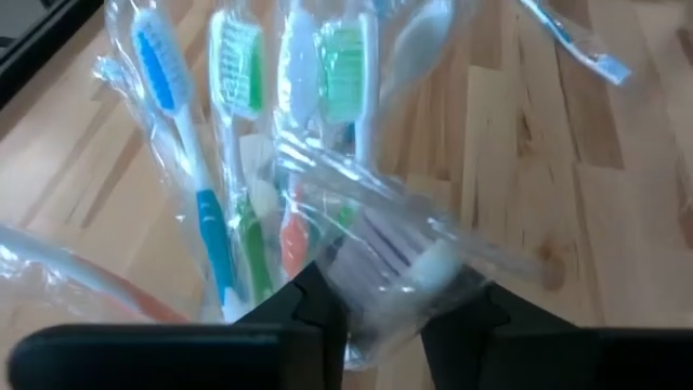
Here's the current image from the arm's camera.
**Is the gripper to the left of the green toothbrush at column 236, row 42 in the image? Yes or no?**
No

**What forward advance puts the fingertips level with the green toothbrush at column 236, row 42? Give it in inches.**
0.7

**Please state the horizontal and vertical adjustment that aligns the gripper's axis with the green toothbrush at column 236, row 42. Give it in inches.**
left 1.7, up 2.5

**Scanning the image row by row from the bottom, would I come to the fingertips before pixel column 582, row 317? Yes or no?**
No

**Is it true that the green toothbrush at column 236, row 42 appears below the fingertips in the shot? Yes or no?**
No

